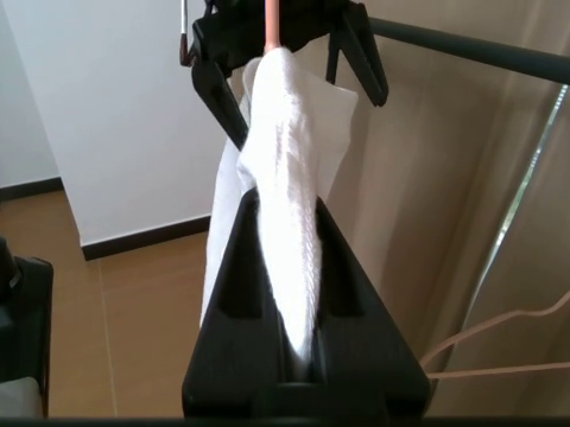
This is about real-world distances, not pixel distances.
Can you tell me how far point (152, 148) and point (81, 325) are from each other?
88.2cm

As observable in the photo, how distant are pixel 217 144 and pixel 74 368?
1.211 m

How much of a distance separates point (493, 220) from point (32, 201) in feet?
8.543

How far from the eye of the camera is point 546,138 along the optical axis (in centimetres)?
58.4

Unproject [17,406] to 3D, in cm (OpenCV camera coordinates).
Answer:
(-26.9, 19.5, 35.9)

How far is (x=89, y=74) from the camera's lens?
1.562 meters

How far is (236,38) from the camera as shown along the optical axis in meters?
0.291

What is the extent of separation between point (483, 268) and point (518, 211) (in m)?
0.144

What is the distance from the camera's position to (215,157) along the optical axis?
2.009 meters

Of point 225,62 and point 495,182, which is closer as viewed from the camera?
point 225,62

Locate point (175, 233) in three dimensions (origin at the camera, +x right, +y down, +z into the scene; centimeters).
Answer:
(-62.1, 11.1, 211.8)

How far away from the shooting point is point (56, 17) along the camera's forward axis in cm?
140.7

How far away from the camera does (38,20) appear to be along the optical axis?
4.554ft

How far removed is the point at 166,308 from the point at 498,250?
1.384 meters

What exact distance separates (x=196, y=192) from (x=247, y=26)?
1855 millimetres

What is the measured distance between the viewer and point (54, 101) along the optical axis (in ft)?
5.121

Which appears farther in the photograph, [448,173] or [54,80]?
[54,80]

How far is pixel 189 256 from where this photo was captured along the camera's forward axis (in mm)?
1997

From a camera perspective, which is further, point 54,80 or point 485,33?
point 54,80

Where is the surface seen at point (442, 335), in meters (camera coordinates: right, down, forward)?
(0.361, 0.282, 0.915)

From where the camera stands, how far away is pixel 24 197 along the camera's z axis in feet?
7.740

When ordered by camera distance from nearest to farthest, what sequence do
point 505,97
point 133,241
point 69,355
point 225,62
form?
1. point 225,62
2. point 505,97
3. point 69,355
4. point 133,241

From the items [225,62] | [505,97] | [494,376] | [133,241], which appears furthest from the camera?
[133,241]
